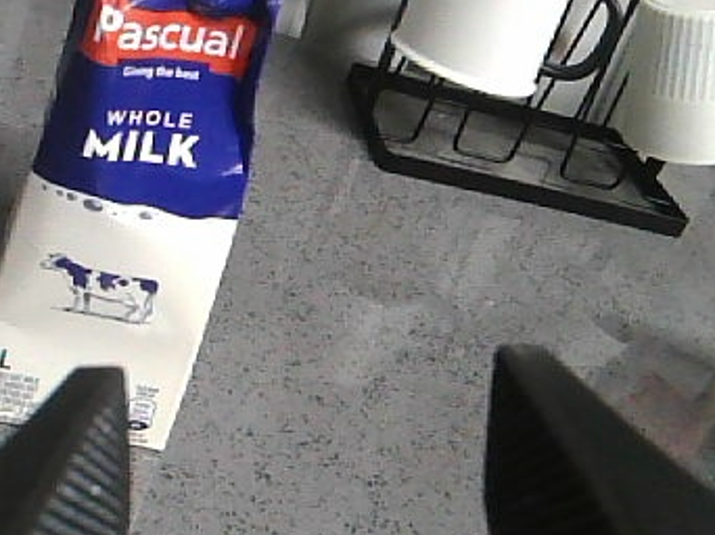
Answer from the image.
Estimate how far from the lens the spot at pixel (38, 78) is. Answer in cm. It's roughly 58.4 centimetres from the lens.
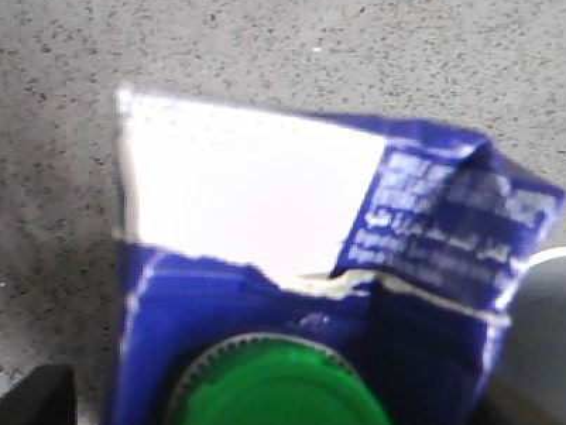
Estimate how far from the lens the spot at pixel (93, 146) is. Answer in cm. It's roughly 30.7 centimetres from the lens.
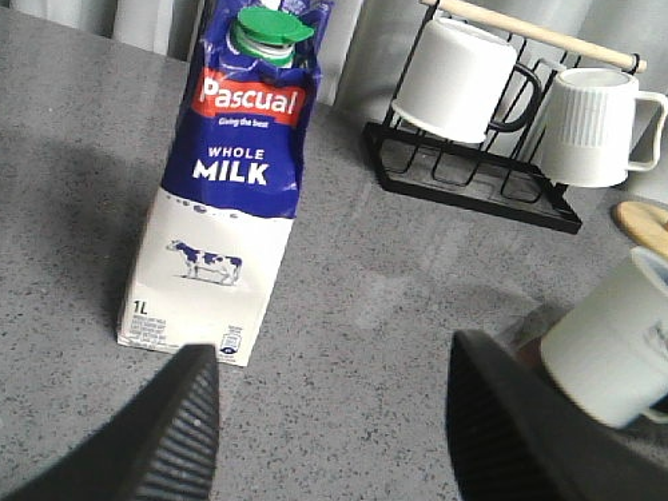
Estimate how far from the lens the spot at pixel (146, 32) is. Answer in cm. It's roughly 71.1 centimetres from the lens.
